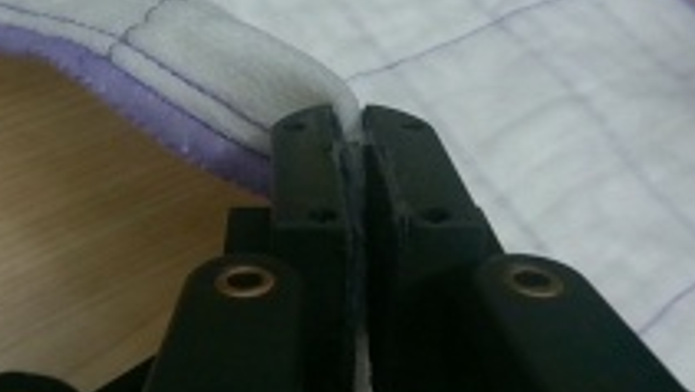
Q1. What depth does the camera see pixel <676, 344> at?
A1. 19.2 centimetres

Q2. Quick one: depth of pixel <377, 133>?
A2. 10.1 centimetres

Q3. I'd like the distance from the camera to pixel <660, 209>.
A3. 21.3 centimetres

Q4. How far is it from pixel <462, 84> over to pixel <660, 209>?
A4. 6.6 centimetres

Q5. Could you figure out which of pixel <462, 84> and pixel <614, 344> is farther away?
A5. Pixel <462, 84>

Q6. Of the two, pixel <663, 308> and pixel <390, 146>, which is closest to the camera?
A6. Pixel <390, 146>

